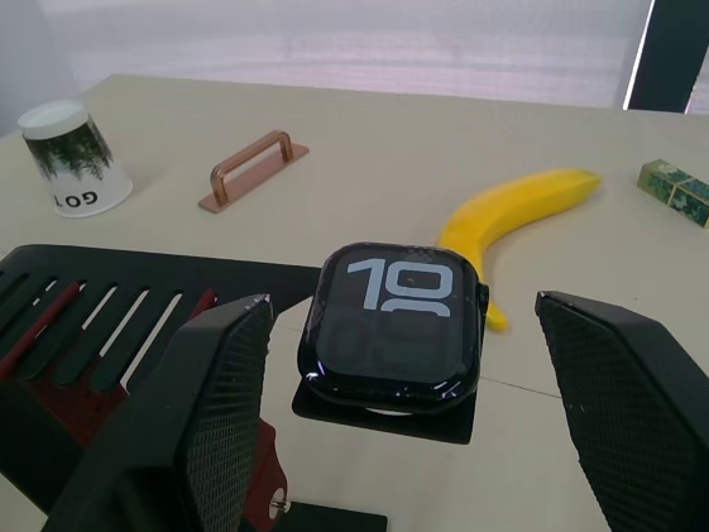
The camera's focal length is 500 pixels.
<question>How far is the white cup at column 73, row 156 from me, looking through this camera?</question>
<answer>about 17.8 inches</answer>
<question>which one is more distant the spot at column 597, row 183 or the spot at column 392, row 523</question>
<answer>the spot at column 597, row 183</answer>
<question>Work out whether the spot at column 101, row 445 or the spot at column 138, row 311 is the more distant one.</question>
<answer>the spot at column 138, row 311</answer>
<question>In the actual world, the spot at column 392, row 523 is how far from the white cup at column 73, row 156?</question>
<answer>about 16.4 inches</answer>
<question>camera to the spot at column 427, row 344 distance pls</question>
<answer>about 3.8 inches</answer>
<question>Range to the spot at column 657, row 13?</question>
<answer>about 22.8 inches</answer>
